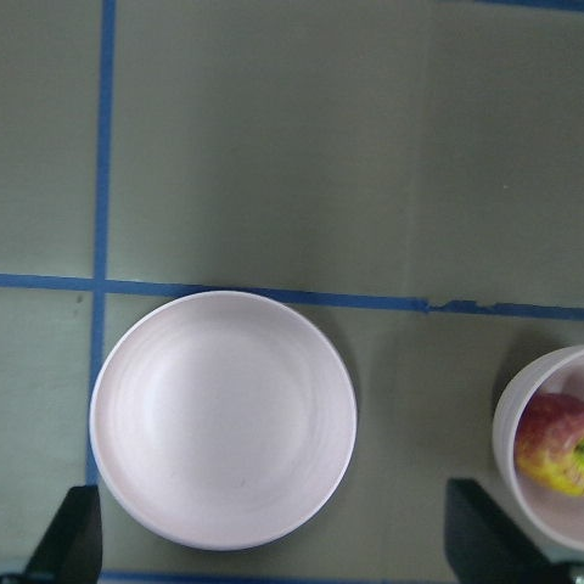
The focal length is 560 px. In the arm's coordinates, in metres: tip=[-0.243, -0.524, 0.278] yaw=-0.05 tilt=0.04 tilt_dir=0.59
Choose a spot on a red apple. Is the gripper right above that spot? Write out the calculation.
Red apple: at (563, 434)
Where the gripper would land: (229, 337)
Offset right in the picture ≈ 0.230 m
Offset up in the picture ≈ -0.063 m
Picture right, in the arm's axes = (cos(yaw), sin(yaw)) = (cos(-0.05), sin(-0.05)) = (0.999, -0.050)
Picture up, in the arm's axes = (-sin(yaw), cos(yaw)) = (0.050, 0.999)
Move = offset right × picture right + offset up × picture up = 0.230 × (0.999, -0.050) + (-0.063) × (0.050, 0.999) = (0.227, -0.074) m
Target = tip + move = (-0.243, -0.524) + (0.227, -0.074) = (-0.016, -0.598) m
Distance to move = √(0.227² + (-0.074)²) = 0.239 m
Lined up (within 0.02 m)? 0.239 ≥ 0.02, so no
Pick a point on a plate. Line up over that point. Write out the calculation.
Plate: at (223, 413)
Where the gripper would land: (229, 337)
Offset right in the picture ≈ -0.006 m
Offset up in the picture ≈ -0.060 m
Picture right, in the arm's axes = (cos(yaw), sin(yaw)) = (cos(-0.05), sin(-0.05)) = (0.999, -0.050)
Picture up, in the arm's axes = (-sin(yaw), cos(yaw)) = (0.050, 0.999)
Move = offset right × picture right + offset up × picture up = -0.006 × (0.999, -0.050) + (-0.060) × (0.050, 0.999) = (-0.009, -0.060) m
Target = tip + move = (-0.243, -0.524) + (-0.009, -0.060) = (-0.252, -0.584) m
Distance to move = √((-0.009)² + (-0.060)²) = 0.061 m
Lined up before the move (within 0.02 m)? 0.061 ≥ 0.02, so no
